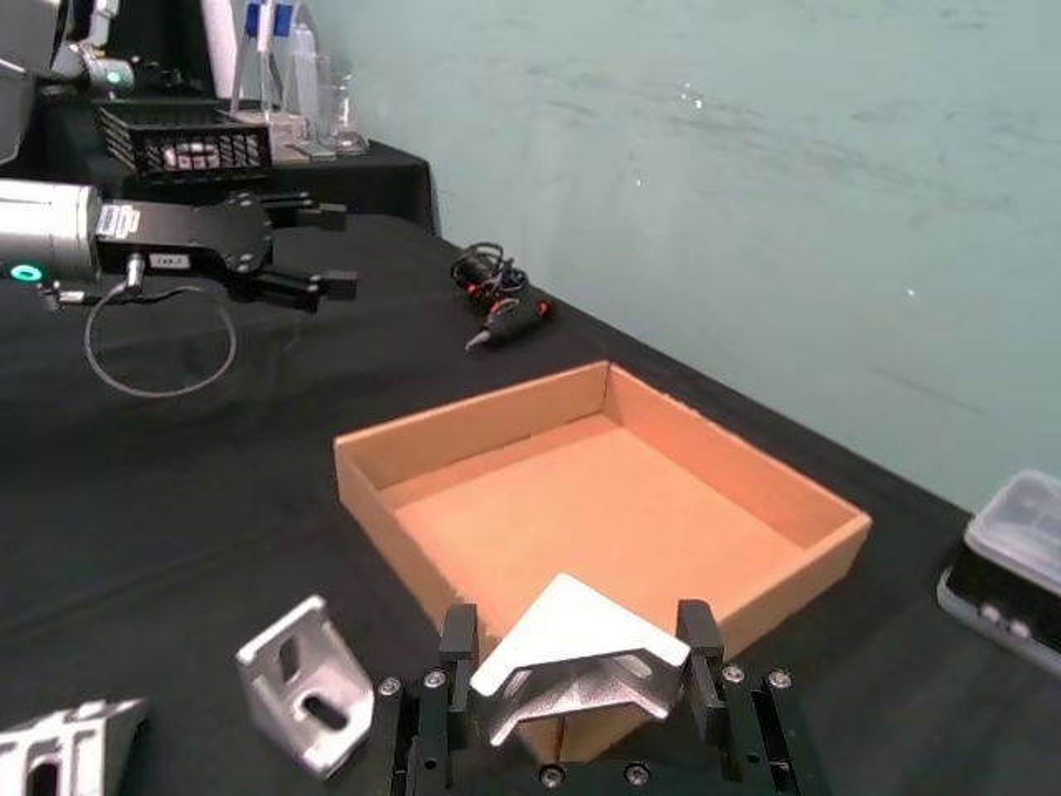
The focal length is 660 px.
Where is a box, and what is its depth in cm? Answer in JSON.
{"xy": [581, 473], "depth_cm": 41.2}
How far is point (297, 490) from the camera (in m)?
0.38
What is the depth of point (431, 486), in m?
0.39
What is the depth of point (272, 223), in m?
0.46
